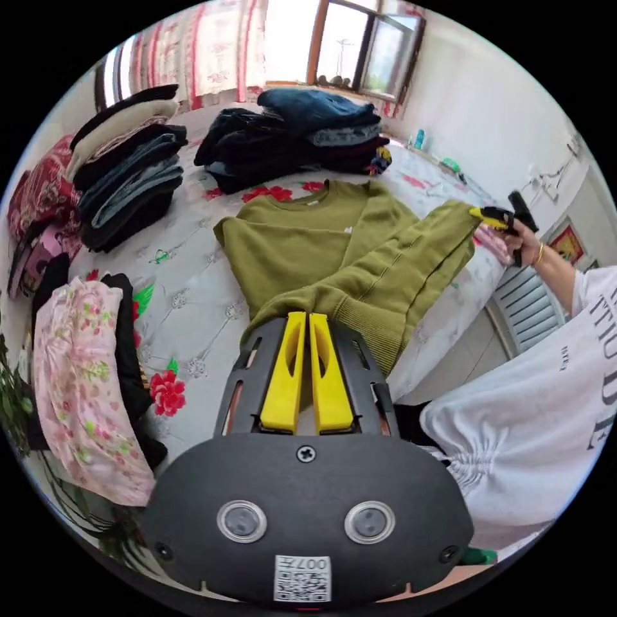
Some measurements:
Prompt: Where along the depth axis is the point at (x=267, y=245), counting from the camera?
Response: 37 centimeters.

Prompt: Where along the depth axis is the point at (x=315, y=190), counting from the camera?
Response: 56 centimeters.

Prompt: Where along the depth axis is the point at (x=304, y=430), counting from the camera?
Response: 25 centimeters.

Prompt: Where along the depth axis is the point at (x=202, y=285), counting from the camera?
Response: 35 centimeters.

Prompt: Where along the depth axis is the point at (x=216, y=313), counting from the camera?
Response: 33 centimeters.

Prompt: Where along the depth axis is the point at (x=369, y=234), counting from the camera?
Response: 43 centimeters.

